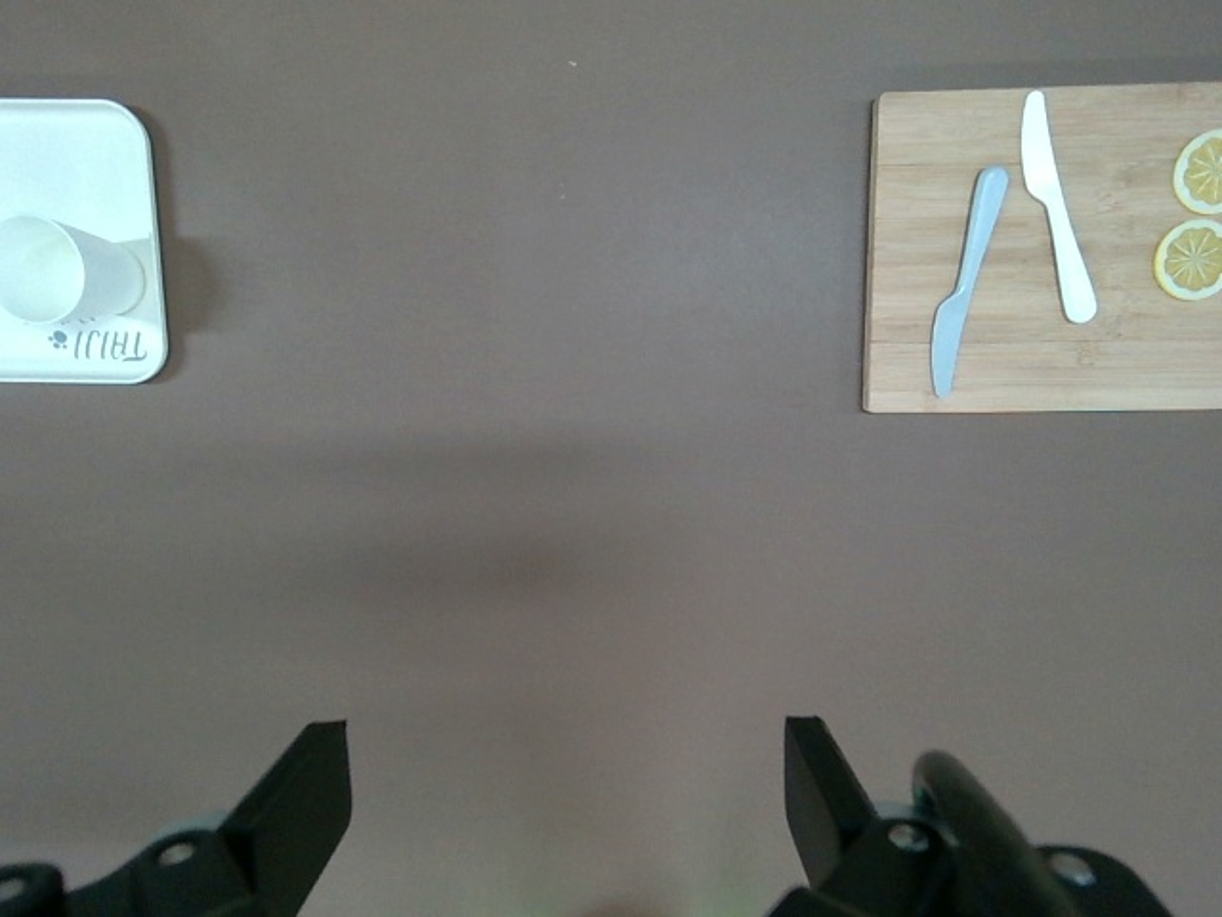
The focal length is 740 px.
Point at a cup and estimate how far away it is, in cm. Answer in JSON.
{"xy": [62, 276], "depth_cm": 60.6}
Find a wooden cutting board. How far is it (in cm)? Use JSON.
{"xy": [1148, 354], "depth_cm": 57.5}
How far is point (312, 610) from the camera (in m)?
0.648
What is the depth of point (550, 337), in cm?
60.1
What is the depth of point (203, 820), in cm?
68.5
